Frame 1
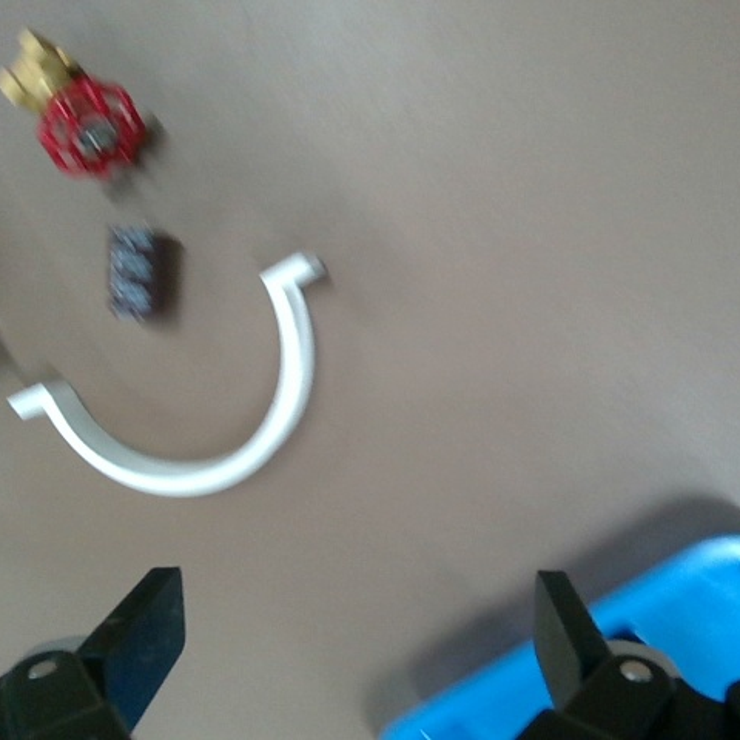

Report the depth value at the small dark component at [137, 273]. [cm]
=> 31.3 centimetres.
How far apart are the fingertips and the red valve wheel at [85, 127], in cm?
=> 26.3 centimetres.
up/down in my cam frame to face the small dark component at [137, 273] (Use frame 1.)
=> Up.
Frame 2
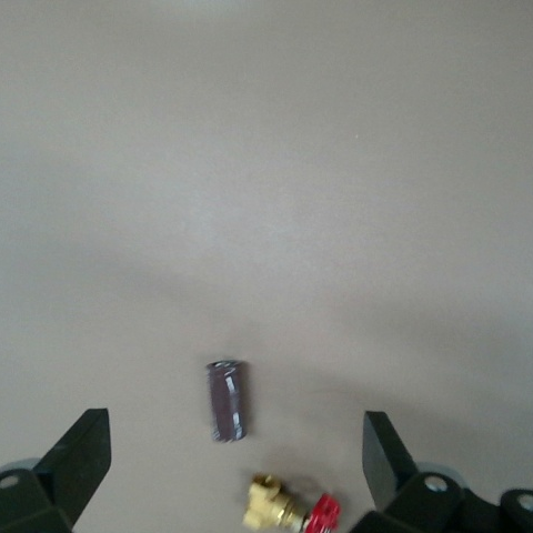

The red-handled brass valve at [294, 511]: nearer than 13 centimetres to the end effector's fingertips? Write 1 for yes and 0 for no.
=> 0
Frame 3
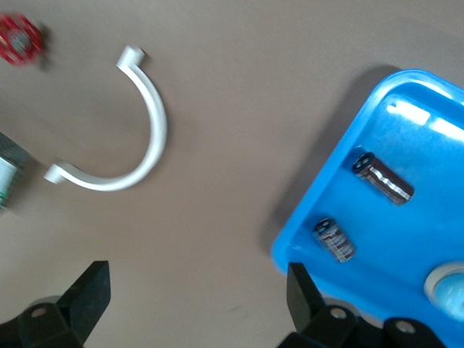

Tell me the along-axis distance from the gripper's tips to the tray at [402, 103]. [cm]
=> 16.2 centimetres.
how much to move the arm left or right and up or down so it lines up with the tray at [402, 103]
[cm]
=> Right: 20.4 centimetres, up: 11.3 centimetres.
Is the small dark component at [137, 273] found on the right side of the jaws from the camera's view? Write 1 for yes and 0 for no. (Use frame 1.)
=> 0
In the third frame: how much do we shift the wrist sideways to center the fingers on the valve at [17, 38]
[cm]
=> Left: 20.0 centimetres.
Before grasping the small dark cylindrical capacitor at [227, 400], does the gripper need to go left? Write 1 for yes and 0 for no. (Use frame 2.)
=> 1
